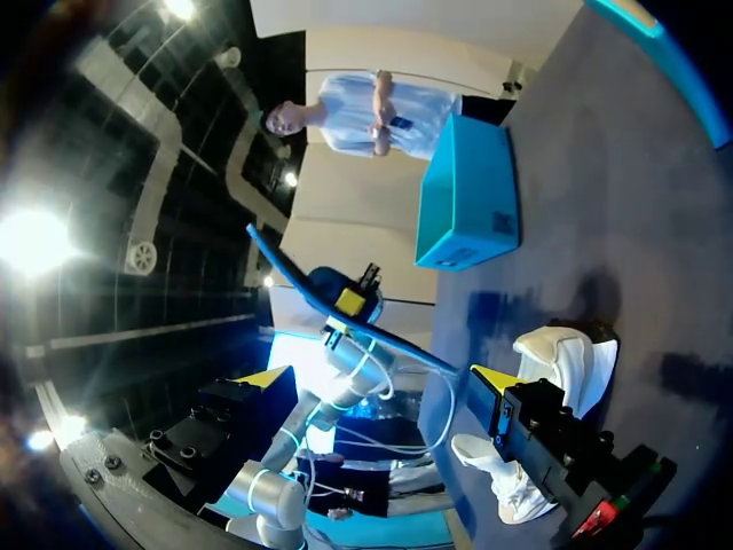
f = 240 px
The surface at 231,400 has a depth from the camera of six centimetres.
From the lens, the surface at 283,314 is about two hundred centimetres away.
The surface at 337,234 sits two hundred nine centimetres from the camera.
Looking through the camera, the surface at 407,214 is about two hundred thirteen centimetres away.
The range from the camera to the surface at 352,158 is two hundred fourteen centimetres.
